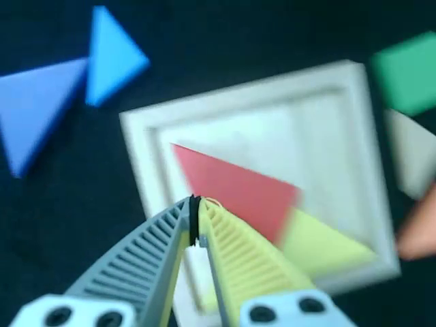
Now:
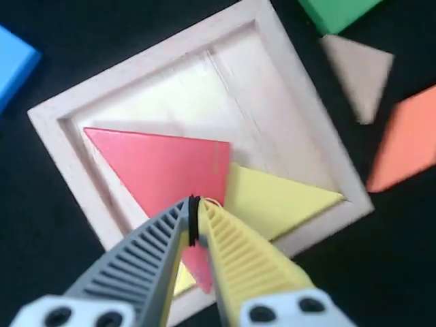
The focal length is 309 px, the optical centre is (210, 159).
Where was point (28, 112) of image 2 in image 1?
[121, 113]
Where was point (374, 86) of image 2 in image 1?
[428, 167]
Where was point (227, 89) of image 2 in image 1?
[300, 137]
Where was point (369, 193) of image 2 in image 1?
[400, 260]
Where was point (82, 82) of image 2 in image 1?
[177, 100]
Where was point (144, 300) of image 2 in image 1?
on the gripper
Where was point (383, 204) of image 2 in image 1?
[411, 272]
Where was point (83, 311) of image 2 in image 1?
on the gripper
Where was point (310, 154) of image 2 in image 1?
[359, 213]
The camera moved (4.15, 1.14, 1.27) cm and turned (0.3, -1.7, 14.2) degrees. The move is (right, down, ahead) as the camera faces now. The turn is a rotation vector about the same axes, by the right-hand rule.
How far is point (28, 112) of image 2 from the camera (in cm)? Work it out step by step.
Same point in image 1: (121, 113)
Lens distortion: small
Corrected for the turn = (121, 113) rotated by (-0.3, 1.7, -14.2) degrees = (123, 137)
Shift in x = 123 - 28 = 95 px
Pixels from centre = 123 - 210 = -87 px
Depth = (focal length * move right - pixels from centre * move ahead) / shift = (309 * 4.15 - (-87) * 1.27) / 95 = (1282.35 - (-110.49)) / 95 = 1392.84 / 95 = 14.7 cm
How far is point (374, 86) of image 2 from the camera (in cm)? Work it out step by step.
Same point in image 1: (428, 167)
Lens distortion: small
Corrected for the turn = (428, 167) rotated by (-0.3, 1.7, -14.2) degrees = (437, 113)
Shift in x = 437 - 374 = 63 px
Pixels from centre = 437 - 210 = 227 px
Depth = (focal length * move right - pixels from centre * move ahead) / shift = (309 * 4.15 - 227 * 1.27) / 63 = (1282.35 - 288.29) / 63 = 994.06 / 63 = 15.8 cm
